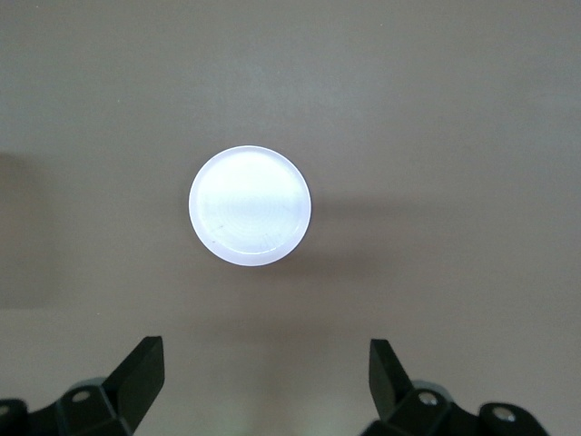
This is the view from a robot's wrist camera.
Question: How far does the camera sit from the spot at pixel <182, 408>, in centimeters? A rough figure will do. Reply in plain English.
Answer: The depth is 62 centimetres.

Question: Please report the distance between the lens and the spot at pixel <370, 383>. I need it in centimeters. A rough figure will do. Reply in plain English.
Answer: The depth is 15 centimetres.

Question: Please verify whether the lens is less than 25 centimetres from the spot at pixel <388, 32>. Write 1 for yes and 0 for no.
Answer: 0

